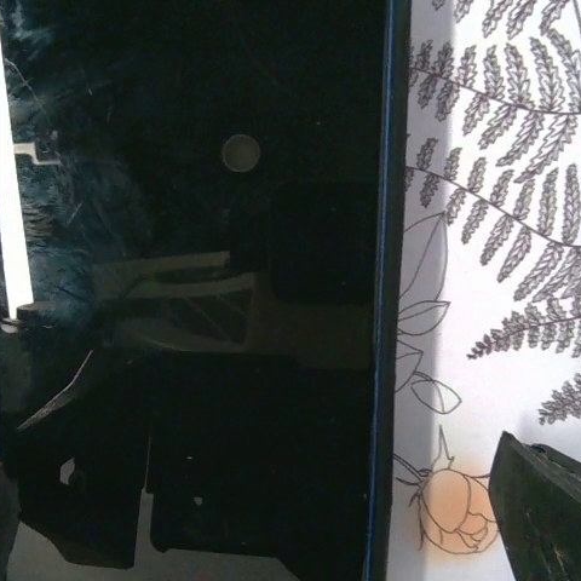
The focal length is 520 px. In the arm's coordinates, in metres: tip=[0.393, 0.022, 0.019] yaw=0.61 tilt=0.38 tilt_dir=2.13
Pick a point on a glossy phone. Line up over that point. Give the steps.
Glossy phone: pixel (196, 242)
Going straight down, the gripper lands at: (261, 463)
Gap right in the image ≈ -0.012 m
Gap up in the image ≈ 0.044 m
Image right, in the arm's axes = (cos(yaw), sin(yaw)) = (cos(0.61), sin(0.61)) = (0.820, 0.573)
Image up, in the arm's axes = (-sin(yaw), cos(yaw)) = (-0.573, 0.820)
Move = gap right × image right + gap up × image up = -0.012 × (0.820, 0.573) + 0.044 × (-0.573, 0.820) = (-0.035, 0.029) m
New position = tip + move = (0.393, 0.022) + (-0.035, 0.029) = (0.358, 0.051) m
Length of the move = √((-0.035)² + 0.029²) = 0.045 m
Lined up before the move (within 0.02 m)? 0.045 ≥ 0.02, so no
